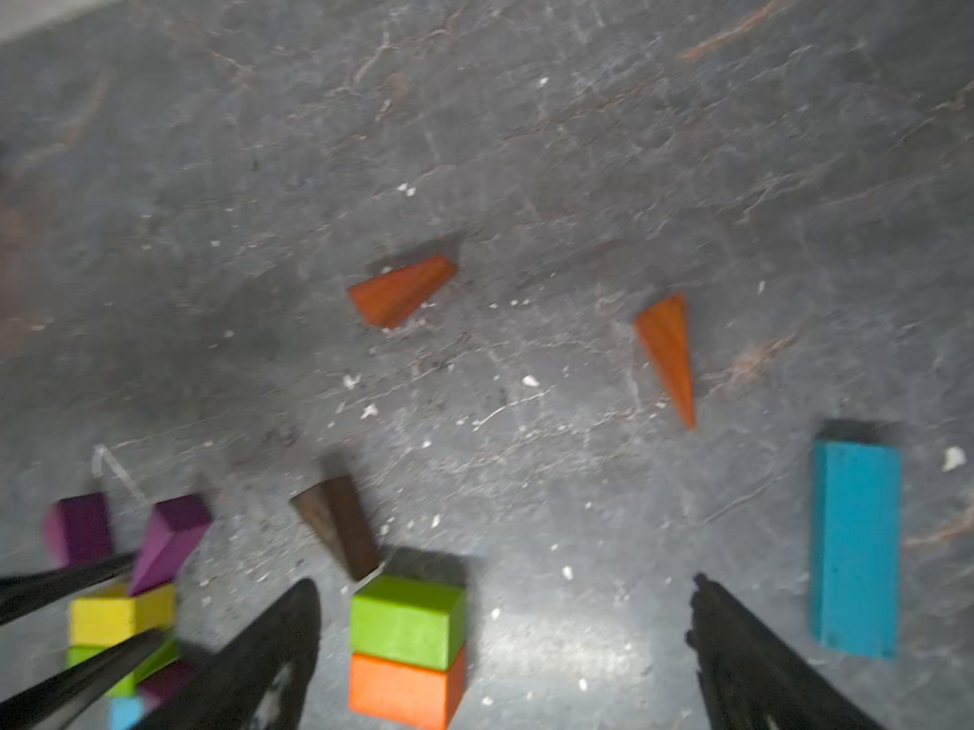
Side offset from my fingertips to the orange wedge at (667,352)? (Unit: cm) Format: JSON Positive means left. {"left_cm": -7.5}
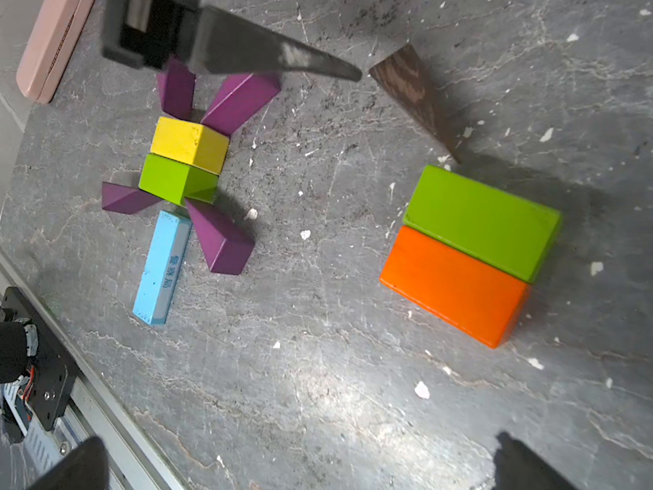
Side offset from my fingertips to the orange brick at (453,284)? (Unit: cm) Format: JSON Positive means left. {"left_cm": -6.4}
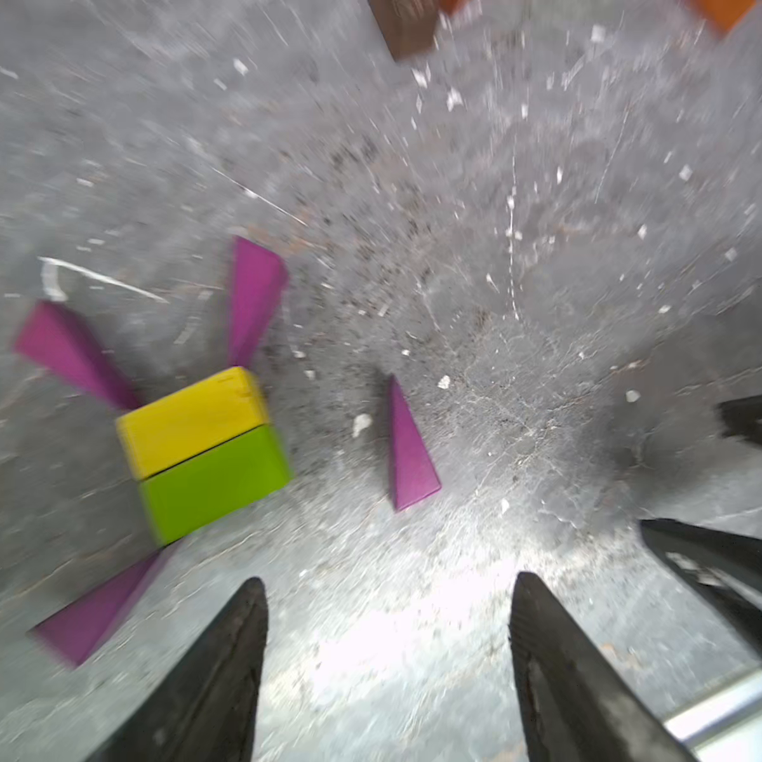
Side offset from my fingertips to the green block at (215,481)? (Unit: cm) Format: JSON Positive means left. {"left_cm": 8.1}
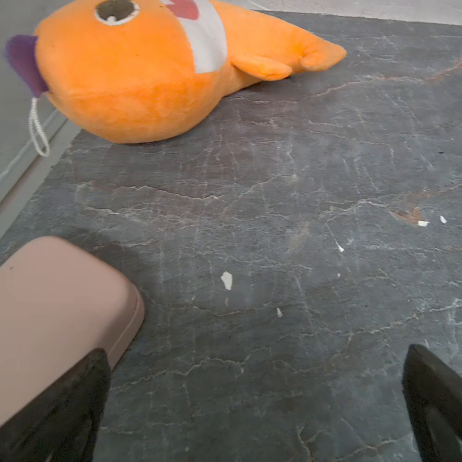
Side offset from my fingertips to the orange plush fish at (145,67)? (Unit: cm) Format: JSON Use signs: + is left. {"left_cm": 6.4}
